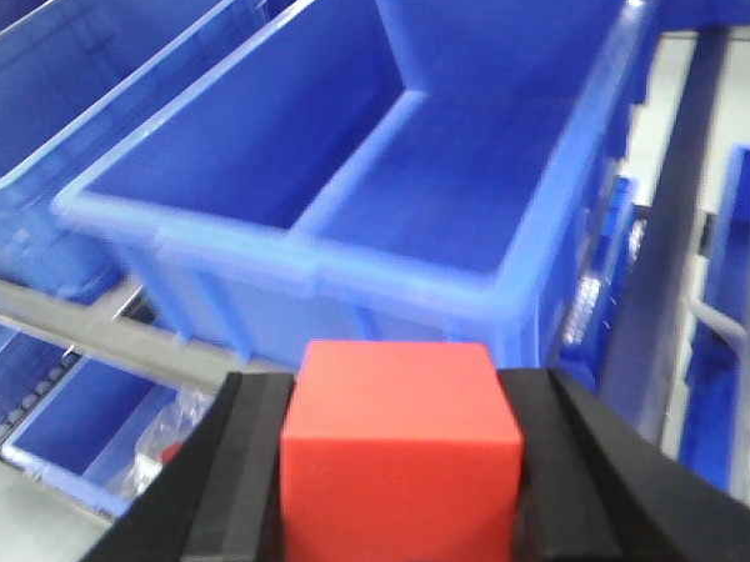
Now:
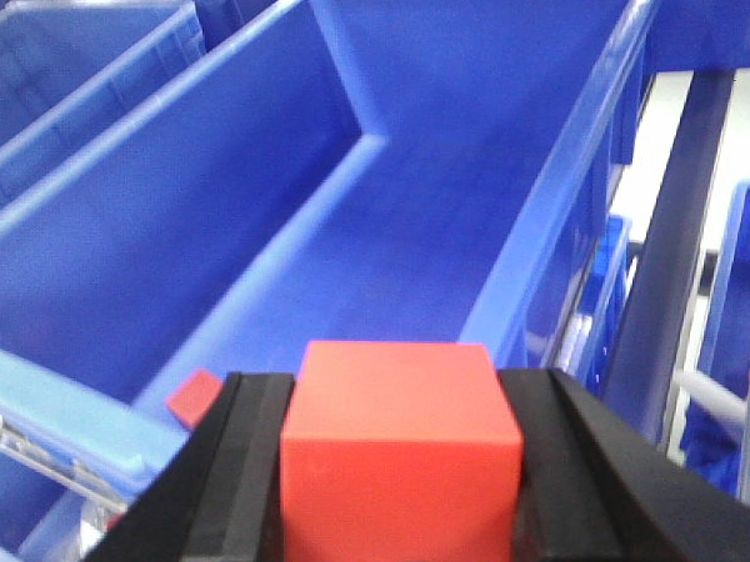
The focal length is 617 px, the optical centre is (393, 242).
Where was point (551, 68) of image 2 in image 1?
[577, 21]
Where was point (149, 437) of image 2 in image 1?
[311, 252]
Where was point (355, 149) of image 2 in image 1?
[399, 101]
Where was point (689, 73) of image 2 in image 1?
[693, 30]
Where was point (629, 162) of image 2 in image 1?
[647, 104]
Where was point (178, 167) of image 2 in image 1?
[263, 104]
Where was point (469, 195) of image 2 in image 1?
[505, 134]
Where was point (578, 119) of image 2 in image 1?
[612, 41]
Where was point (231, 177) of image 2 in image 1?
[301, 118]
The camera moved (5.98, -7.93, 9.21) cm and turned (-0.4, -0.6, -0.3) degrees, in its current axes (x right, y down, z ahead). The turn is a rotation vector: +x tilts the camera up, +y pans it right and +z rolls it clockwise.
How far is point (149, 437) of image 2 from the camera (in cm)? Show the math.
Same point in image 1: (311, 252)
Lens distortion: small
Corrected for the turn = (311, 252) rotated by (0.4, 0.6, 0.3) degrees = (318, 247)
Disparity in y = 247 - 437 = -190 px
Pixels from centre = 247 - 242 = 5 px
Depth = (focal length × move down - pixels from centre × move ahead) / disparity = (617 × (-7.93) - 5 × 9.21) / (-190) = (-4892.81 - 46.05) / (-190) = -4938.86 / (-190) = 26.0 cm
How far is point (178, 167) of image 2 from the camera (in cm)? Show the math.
Same point in image 1: (263, 104)
Lens distortion: small
Corrected for the turn = (263, 104) rotated by (0.4, 0.6, 0.3) degrees = (270, 99)
Disparity in x = 270 - 178 = 92 px
Pixels from centre = 270 - 393 = -123 px
Depth = (focal length × move right - pixels from centre × move ahead) / disparity = (617 × 5.98 - (-123) × 9.21) / 92 = (3689.66 - (-1132.83)) / 92 = 4822.49 / 92 = 52.4 cm
